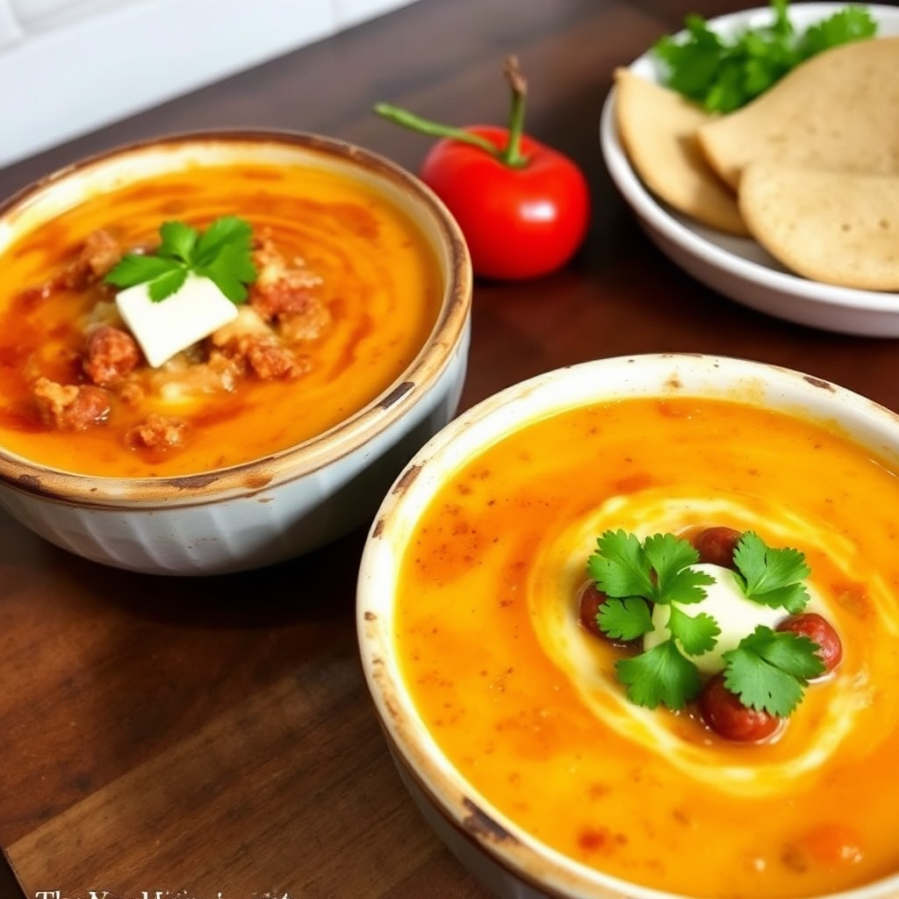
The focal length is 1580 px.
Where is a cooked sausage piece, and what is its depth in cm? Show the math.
Pixel: (279, 283)
Endpoints: (261, 239), (293, 312)
Size in pixels = √((293 - 261)² + (312 - 239)²) = 80 px
True size ≈ 2.5 cm
Distance from the camera = focal length · true size / size in pixels = 1580 · 2.5 / 80 = 49.4 cm
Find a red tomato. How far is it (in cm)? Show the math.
Pixel: (512, 204)
Endpoints: (431, 148), (576, 249)
Size in pixels = √((576 - 431)² + (249 - 148)²) = 177 px
True size ≈ 6.2 cm
Distance from the camera = focal length · true size / size in pixels = 1580 · 6.2 / 177 = 55.3 cm
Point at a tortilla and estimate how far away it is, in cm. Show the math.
Pixel: (672, 151)
Endpoints: (616, 70), (736, 233)
Size in pixels = √((736 - 616)² + (233 - 70)²) = 202 px
True size ≈ 7.2 cm
Distance from the camera = focal length · true size / size in pixels = 1580 · 7.2 / 202 = 56.3 cm
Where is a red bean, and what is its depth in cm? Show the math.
Pixel: (734, 714)
Endpoints: (701, 694), (770, 736)
Size in pixels = √((770 - 701)² + (736 - 694)²) = 81 px
True size ≈ 1.9 cm
Distance from the camera = focal length · true size / size in pixels = 1580 · 1.9 / 81 = 37.1 cm
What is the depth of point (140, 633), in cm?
46.2
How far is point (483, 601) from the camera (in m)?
0.41
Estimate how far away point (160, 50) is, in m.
0.67
